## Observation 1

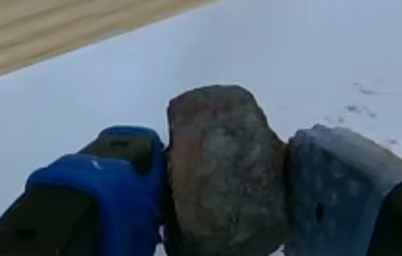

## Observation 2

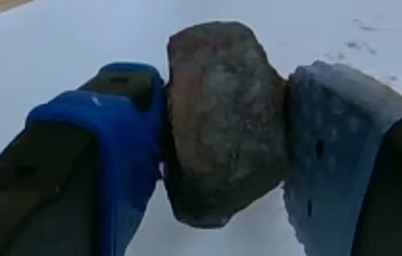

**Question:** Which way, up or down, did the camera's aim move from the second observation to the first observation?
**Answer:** Up

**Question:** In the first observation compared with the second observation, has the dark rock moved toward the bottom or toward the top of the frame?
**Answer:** Toward the bottom

